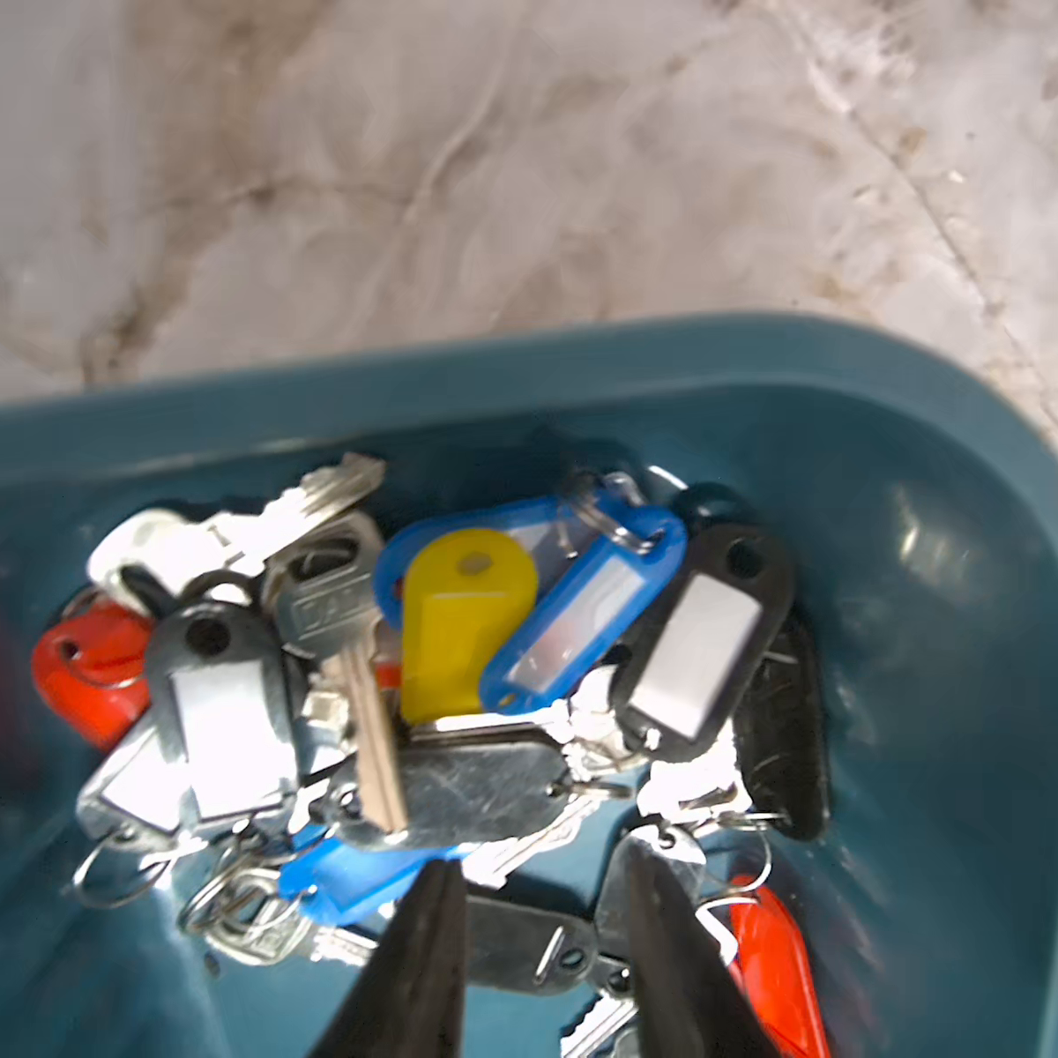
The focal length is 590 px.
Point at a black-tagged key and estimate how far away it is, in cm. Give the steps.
Location: (715, 619)
Endpoints: (643, 746), (762, 530)
Apparent span = √((762 - 643)² + (746 - 530)²) = 247 px
True span ≈ 4.7 cm
Depth = focal length × true span / apparent span = 590 × 4.7 / 247 = 11.2 cm
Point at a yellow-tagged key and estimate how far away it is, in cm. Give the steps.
Location: (468, 585)
Endpoints: (403, 626), (518, 627)
Apparent span = √((518 - 403)² + (627 - 626)²) = 115 px
True span ≈ 2.0 cm
Depth = focal length × true span / apparent span = 590 × 2.0 / 115 = 10.3 cm
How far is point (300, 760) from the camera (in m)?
0.118
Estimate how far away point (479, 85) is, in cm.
9.8
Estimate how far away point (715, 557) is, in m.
0.112
